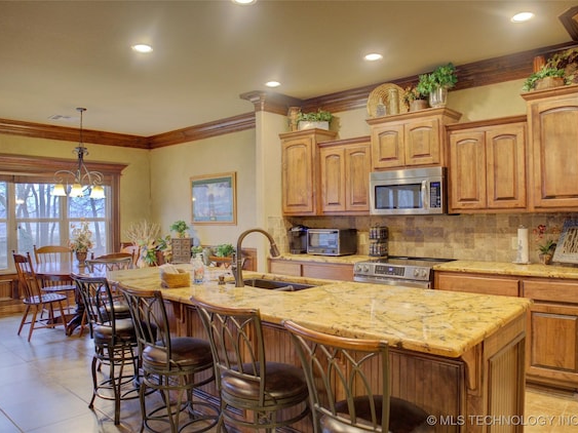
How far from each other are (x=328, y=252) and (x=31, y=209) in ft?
15.3

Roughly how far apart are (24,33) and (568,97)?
4105 millimetres

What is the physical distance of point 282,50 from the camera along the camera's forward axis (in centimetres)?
373

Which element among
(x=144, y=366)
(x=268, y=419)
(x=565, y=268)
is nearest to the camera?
(x=268, y=419)

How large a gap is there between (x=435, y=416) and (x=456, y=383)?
7.0 inches

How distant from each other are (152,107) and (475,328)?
4949 millimetres

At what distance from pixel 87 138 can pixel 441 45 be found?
5.63 meters

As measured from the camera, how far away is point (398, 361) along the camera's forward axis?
1.98 m

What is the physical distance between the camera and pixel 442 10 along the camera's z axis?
3066 mm

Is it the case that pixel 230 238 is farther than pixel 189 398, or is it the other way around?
pixel 230 238

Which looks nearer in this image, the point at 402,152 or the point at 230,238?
the point at 402,152

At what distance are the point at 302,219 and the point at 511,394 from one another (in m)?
3.65

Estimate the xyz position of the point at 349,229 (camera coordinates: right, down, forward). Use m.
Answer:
(0.68, 0.14, 5.00)

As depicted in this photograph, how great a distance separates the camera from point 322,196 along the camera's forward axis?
506 centimetres

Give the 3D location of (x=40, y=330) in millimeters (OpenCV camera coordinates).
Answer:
(-3020, 1391, 5390)

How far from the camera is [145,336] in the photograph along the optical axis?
2.66 meters

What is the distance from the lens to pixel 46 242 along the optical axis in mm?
6786

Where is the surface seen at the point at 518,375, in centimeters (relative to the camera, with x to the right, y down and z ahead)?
(113, 78, 220)

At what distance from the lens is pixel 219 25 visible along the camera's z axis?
3.21 meters

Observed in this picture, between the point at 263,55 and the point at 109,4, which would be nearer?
the point at 109,4

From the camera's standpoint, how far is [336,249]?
4842 mm

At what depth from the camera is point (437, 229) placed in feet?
14.8

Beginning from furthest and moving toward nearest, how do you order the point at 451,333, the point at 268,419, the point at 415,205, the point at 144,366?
the point at 415,205 > the point at 144,366 > the point at 268,419 > the point at 451,333
